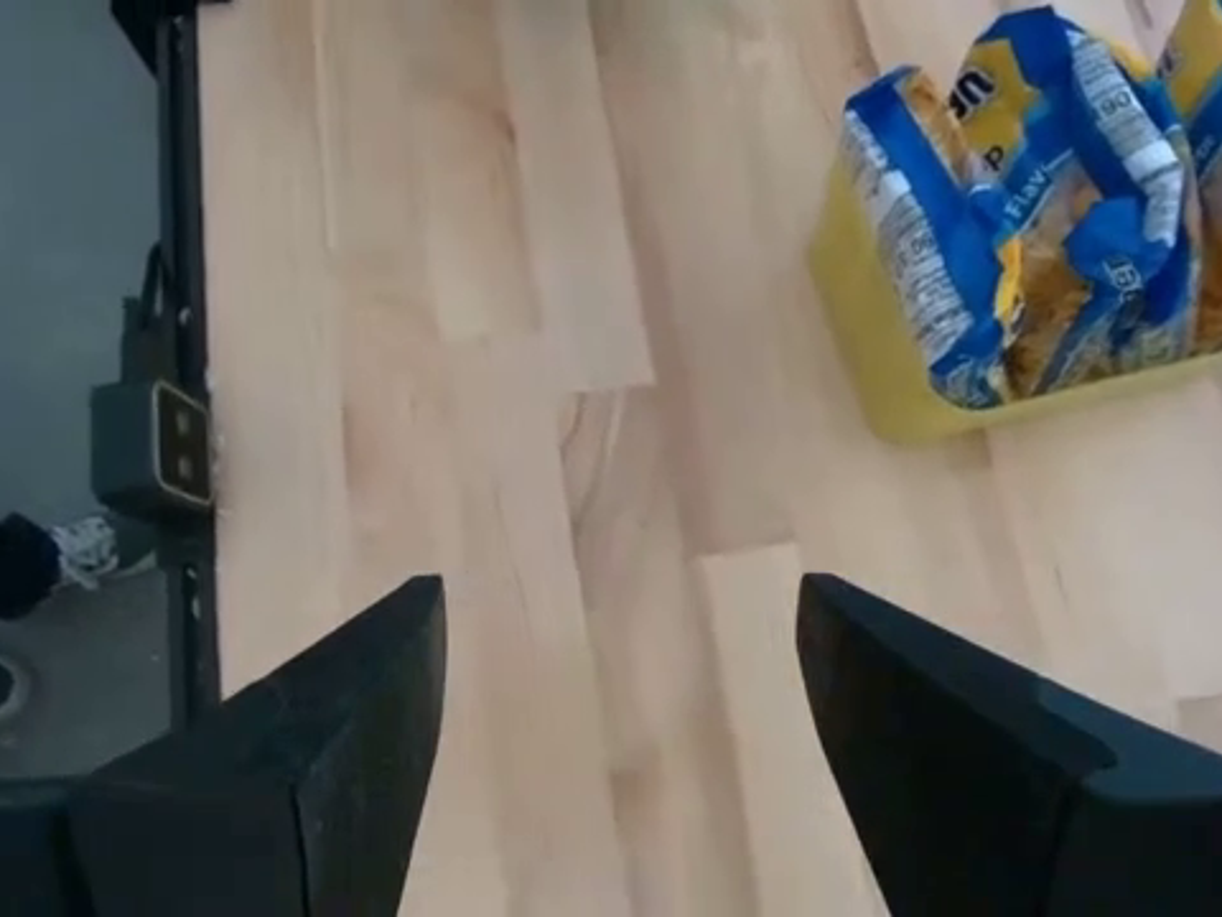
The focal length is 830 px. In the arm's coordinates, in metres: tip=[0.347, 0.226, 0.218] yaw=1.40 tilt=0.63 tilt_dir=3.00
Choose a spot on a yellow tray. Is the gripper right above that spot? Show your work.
Yellow tray: pixel (882, 357)
Going straight down, the gripper lands at: (589, 667)
Error right in the picture ≈ 0.117 m
Error up in the picture ≈ 0.121 m
Picture right, in the arm's axes = (cos(yaw), sin(yaw)) = (cos(1.40), sin(1.40)) = (0.170, 0.985)
Picture up, in the arm's axes = (-sin(yaw), cos(yaw)) = (-0.985, 0.170)
Move = error right × picture right + error up × picture up = 0.117 × (0.170, 0.985) + 0.121 × (-0.985, 0.170) = (-0.099, 0.136) m
Goal = tip + move = (0.347, 0.226) + (-0.099, 0.136) = (0.248, 0.362) m
Length of the move = √((-0.099)² + 0.136²) = 0.168 m
Lined up (within 0.02 m)? 0.168 ≥ 0.02, so no
